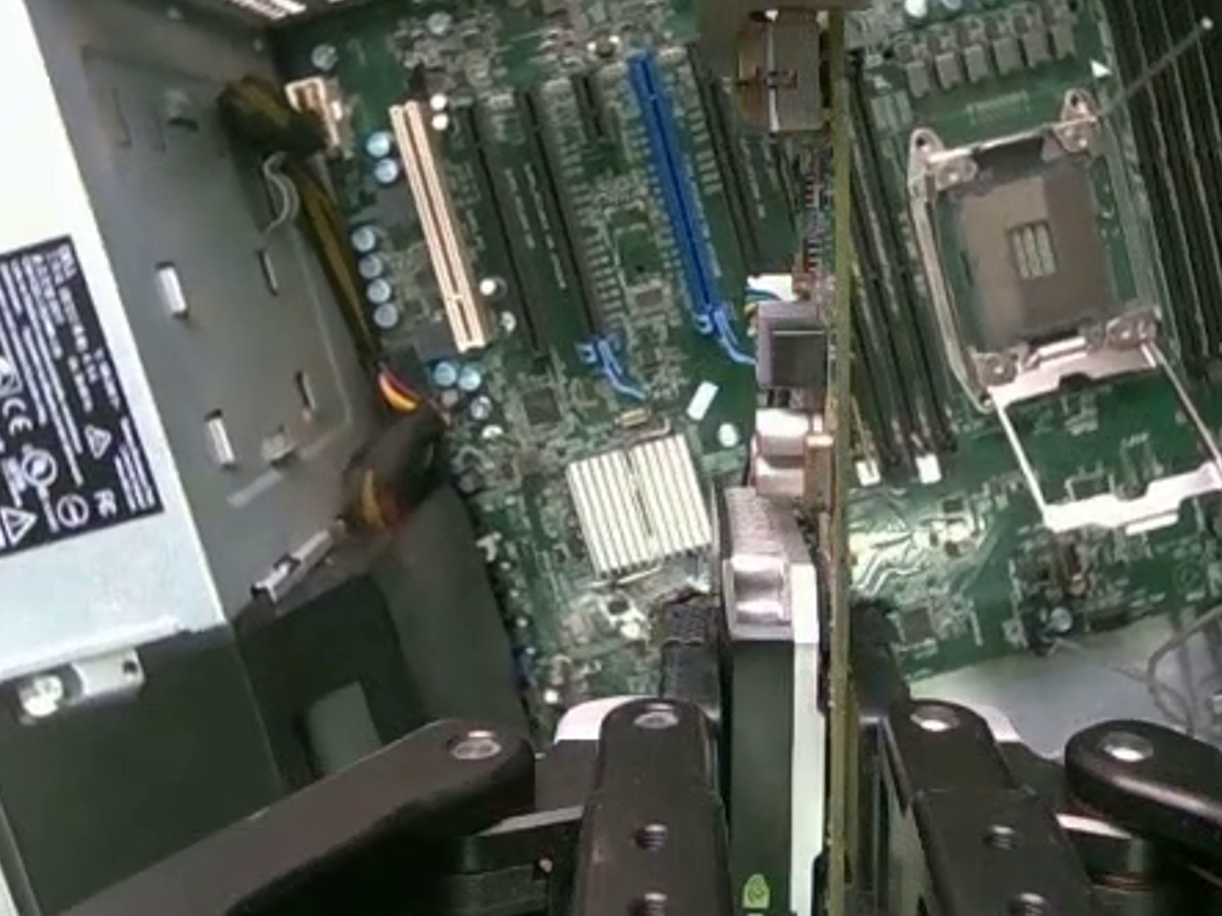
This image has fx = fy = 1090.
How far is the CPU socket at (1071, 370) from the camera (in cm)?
36.3
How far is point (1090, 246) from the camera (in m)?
0.384
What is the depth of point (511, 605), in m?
0.393
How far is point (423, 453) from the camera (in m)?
0.338
